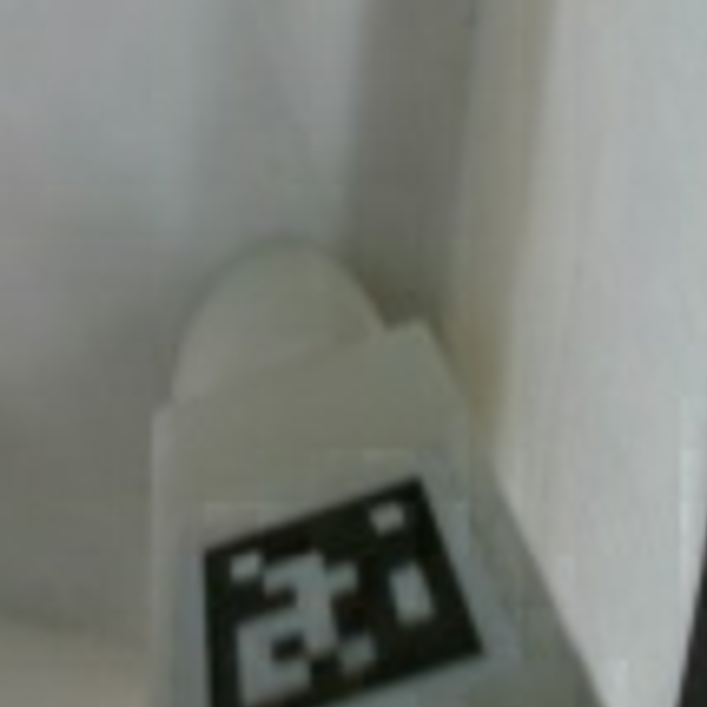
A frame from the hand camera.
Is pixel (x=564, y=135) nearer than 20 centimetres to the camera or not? yes
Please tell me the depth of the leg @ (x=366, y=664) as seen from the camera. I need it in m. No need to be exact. about 0.08 metres
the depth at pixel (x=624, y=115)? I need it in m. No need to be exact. about 0.12 metres
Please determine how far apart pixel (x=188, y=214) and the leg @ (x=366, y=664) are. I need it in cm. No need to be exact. about 7 centimetres
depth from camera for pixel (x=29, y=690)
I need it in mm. about 136 millimetres
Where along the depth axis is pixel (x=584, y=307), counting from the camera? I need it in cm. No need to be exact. about 12 centimetres
